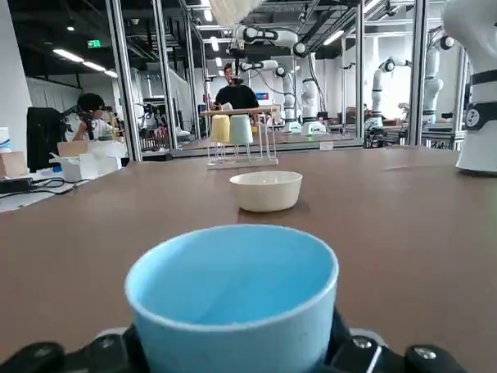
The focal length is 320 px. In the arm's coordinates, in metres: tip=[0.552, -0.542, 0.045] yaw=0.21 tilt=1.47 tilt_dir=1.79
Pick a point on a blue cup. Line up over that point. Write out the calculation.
Blue cup: pixel (235, 307)
Where the gripper would land: (246, 304)
Offset right in the picture ≈ -0.005 m
Offset up in the picture ≈ 0.000 m
Picture right, in the arm's axes = (cos(yaw), sin(yaw)) = (cos(0.21), sin(0.21)) = (0.978, 0.208)
Picture up, in the arm's axes = (-sin(yaw), cos(yaw)) = (-0.208, 0.978)
Move = offset right × picture right + offset up × picture up = -0.005 × (0.978, 0.208) + 0.000 × (-0.208, 0.978) = (-0.005, -0.001) m
Goal = tip + move = (0.552, -0.542) + (-0.005, -0.001) = (0.547, -0.543) m
Distance to move = √((-0.005)² + (-0.001)²) = 0.005 m
Lined up before moving (within 0.02 m)? 0.005 < 0.02, so yes
